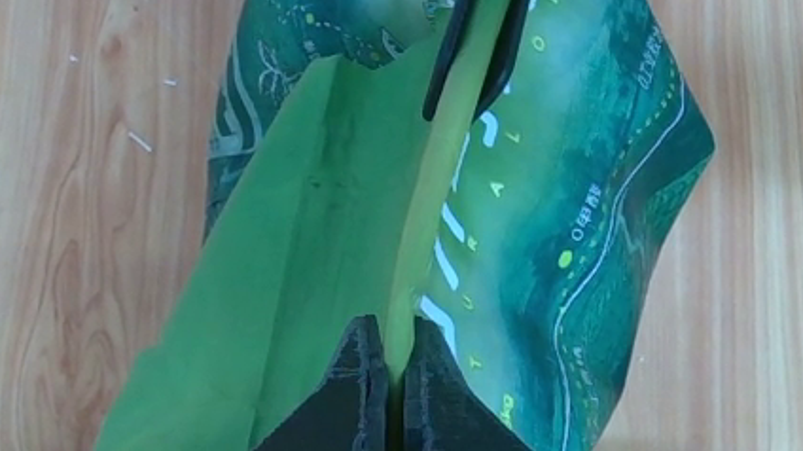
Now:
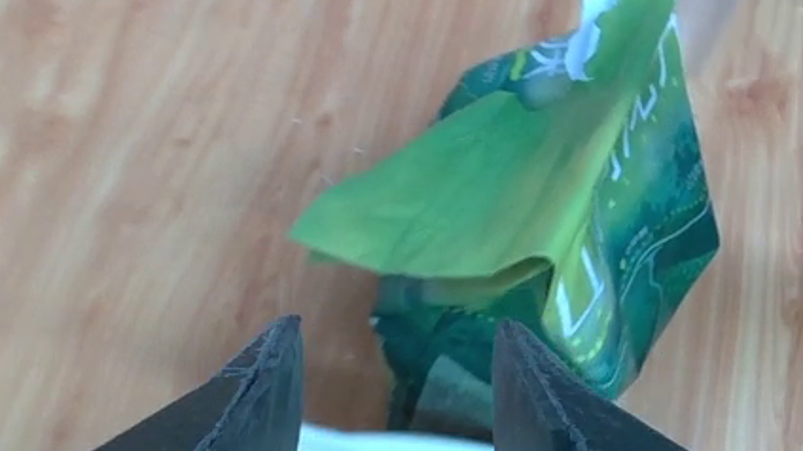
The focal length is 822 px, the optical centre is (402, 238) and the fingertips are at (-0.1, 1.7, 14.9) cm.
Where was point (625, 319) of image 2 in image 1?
[571, 345]
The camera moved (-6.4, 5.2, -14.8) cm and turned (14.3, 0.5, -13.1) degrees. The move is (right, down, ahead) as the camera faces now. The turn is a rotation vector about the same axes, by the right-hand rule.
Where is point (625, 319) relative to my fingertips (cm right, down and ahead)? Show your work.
In image 1: (571, 345)
Lens distortion: small
With the camera's turn undone = (571, 345) rotated by (-14.3, -0.5, 13.1) degrees = (520, 602)
Shift in y = 602 − 319 = 283 px
Pixels from centre = 602 − 238 = 364 px
Depth = (focal length × move down − pixels from centre × move ahead) / shift = (822 × 5.2 − 364 × (-14.8)) / 283 = (4274.4 − (-5387.2)) / 283 = 9661.6 / 283 = 34.1 cm
Right of the camera = (x − centre x) × depth / focal length = (625 − 402) × 34.1 / 822 = 9.3 cm
Down from the camera = (y − centre y) × depth / focal length = (319 − 238) × 34.1 / 822 = 3.4 cm
From the fingertips = (right, down, depth) − fingertips = (9.3, 3.4, 34.1) − (-0.1, 1.7, 14.9) = (9.4, 1.7, 19.2) cm
Is that point where the fingertips would close? no
